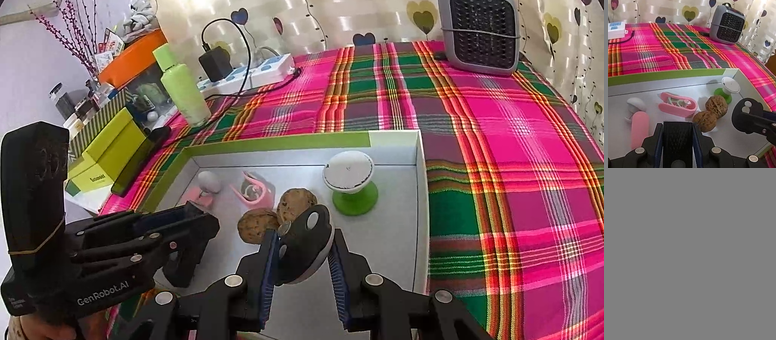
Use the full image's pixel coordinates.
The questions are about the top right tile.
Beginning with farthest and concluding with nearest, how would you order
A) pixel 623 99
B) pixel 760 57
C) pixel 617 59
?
1. pixel 760 57
2. pixel 617 59
3. pixel 623 99

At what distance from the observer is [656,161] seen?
65mm

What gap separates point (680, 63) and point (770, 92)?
248mm

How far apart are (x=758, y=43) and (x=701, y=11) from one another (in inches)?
22.08

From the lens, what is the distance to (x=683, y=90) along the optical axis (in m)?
0.190

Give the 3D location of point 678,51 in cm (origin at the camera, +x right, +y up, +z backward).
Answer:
(-3.1, 7.5, -27.7)

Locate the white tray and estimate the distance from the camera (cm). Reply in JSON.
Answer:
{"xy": [612, 111], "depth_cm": 13.0}

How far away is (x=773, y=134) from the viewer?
96mm

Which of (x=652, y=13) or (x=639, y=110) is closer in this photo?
(x=639, y=110)

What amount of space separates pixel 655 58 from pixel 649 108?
116mm

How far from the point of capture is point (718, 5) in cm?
47.2

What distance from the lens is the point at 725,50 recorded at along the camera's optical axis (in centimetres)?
37.0

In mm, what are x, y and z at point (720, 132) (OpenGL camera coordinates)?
(40, -65, -156)

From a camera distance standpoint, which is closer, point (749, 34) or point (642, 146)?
point (642, 146)

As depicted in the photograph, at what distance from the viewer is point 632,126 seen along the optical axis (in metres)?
0.104

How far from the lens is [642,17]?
15.17 inches

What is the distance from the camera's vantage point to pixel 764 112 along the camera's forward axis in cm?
14.3

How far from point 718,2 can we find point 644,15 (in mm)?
327
